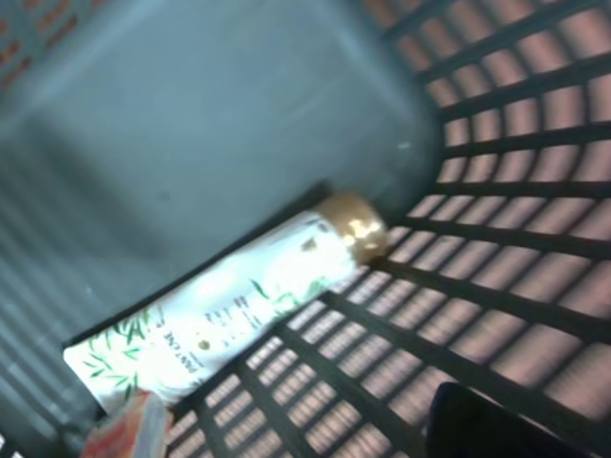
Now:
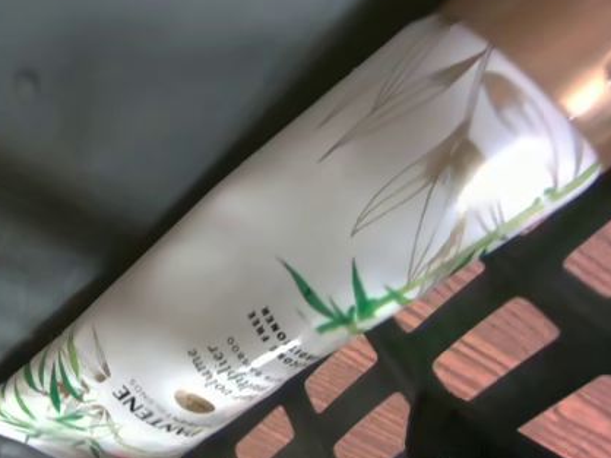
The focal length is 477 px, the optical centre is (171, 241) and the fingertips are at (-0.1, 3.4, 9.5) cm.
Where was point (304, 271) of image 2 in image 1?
[258, 282]
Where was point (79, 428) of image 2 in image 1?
[135, 358]
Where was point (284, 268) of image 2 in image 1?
[251, 282]
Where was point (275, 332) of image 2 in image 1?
[245, 305]
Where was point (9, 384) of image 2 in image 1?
[102, 332]
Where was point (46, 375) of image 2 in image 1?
[127, 326]
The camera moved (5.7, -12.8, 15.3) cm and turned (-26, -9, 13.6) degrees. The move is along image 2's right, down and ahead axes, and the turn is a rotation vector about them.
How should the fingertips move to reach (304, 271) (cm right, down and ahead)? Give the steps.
Match in image 1: (258, 282)
Lens distortion: small
With the camera's turn undone = (258, 282) rotated by (26, 9, -13.6) degrees = (330, 20)
Parallax in y = 20 - 271 = -251 px
Pixels from centre = 20 - 241 = -221 px
Depth = (focal length * move down - pixels from centre * move ahead) / parallax = (477 * (-12.8) - (-221) * 15.3) / (-251) = (-6105.6 - (-3381.3)) / (-251) = -2724.3 / (-251) = 10.9 cm
Right of the camera = (x - centre x) * depth / focal length = (304 - 171) * 10.9 / 477 = 3.0 cm
Down from the camera = (y - centre y) * depth / focal length = (271 - 241) * 10.9 / 477 = 0.7 cm
Offset = (right, down, depth) - fingertips = (3.0, 0.7, 10.9) - (-0.1, 3.4, 9.5) = (3.1, -2.7, 1.4) cm
Between the fingers? no
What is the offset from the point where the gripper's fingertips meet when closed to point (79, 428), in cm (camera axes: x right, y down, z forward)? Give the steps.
Match in image 1: (135, 358)
Lens distortion: small
With the camera's turn undone = (135, 358) rotated by (26, 9, -13.6) degrees = (213, 135)
Parallax in y = 135 - 428 = -293 px
Pixels from centre = 135 - 241 = -106 px
Depth = (focal length * move down - pixels from centre * move ahead) / parallax = (477 * (-12.8) - (-106) * 15.3) / (-293) = (-6105.6 - (-1621.8)) / (-293) = -4483.8 / (-293) = 15.3 cm
Right of the camera = (x - centre x) * depth / focal length = (79 - 171) * 15.3 / 477 = -3.0 cm
Down from the camera = (y - centre y) * depth / focal length = (428 - 241) * 15.3 / 477 = 6.0 cm
Offset = (right, down, depth) - fingertips = (-3.0, 6.0, 15.3) - (-0.1, 3.4, 9.5) = (-2.9, 2.6, 5.8) cm
Between the fingers? no
